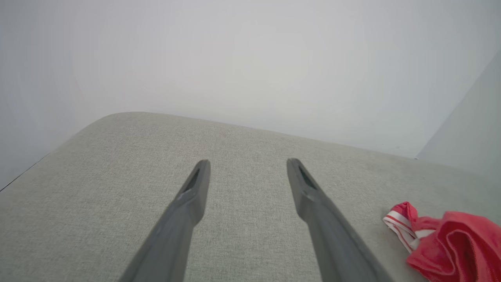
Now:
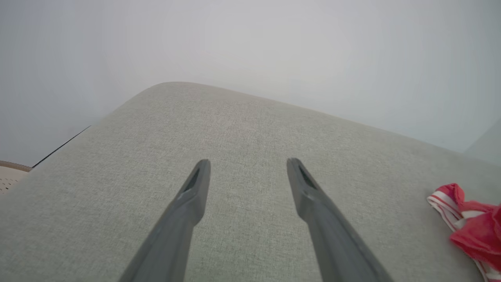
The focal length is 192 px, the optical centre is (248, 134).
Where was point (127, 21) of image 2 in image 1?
[70, 50]
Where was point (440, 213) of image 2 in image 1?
[397, 233]
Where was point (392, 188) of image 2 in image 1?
[349, 213]
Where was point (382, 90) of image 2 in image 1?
[337, 105]
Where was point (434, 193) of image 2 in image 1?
[389, 213]
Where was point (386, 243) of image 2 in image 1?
hidden
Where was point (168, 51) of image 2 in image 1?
[118, 79]
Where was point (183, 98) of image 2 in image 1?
[130, 134]
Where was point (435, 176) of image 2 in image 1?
[390, 191]
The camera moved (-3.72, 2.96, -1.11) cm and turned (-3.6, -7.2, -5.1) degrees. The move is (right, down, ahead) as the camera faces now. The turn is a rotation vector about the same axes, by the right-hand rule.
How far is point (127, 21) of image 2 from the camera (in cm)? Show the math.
Same point in image 1: (70, 50)
Lens distortion: too large to triangulate
Estimated depth ≈ 50.7 cm
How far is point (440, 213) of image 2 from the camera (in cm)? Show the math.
Same point in image 1: (397, 233)
Lens distortion: too large to triangulate
Estimated depth ≈ 22.5 cm
